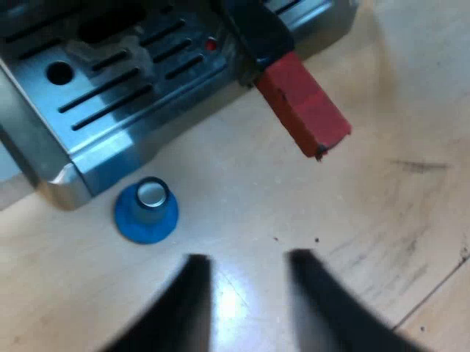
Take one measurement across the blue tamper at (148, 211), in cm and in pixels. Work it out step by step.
Physical size ≈ 5.1 cm
Endpoints: (116, 227), (175, 198)
Size in the image = sqrt((175 - 116)^2 + (227 - 198)^2) = 66 px
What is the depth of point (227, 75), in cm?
35.8
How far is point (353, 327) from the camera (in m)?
0.079
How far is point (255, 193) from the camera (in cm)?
39.5
